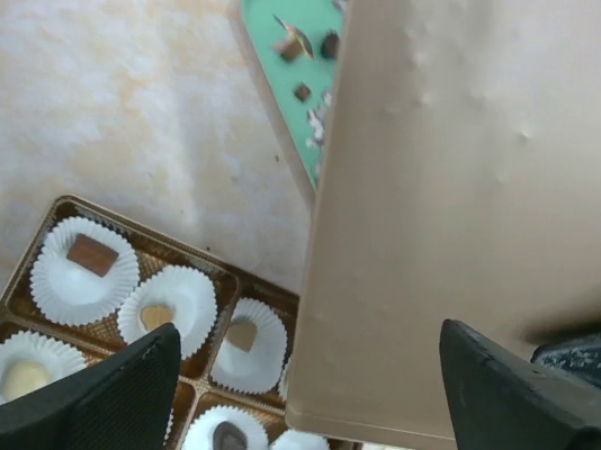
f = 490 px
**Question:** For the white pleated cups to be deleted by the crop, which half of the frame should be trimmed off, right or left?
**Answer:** Left

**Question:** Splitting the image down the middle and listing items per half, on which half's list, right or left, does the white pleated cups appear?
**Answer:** Left

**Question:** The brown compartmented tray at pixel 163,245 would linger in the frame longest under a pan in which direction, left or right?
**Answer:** Left

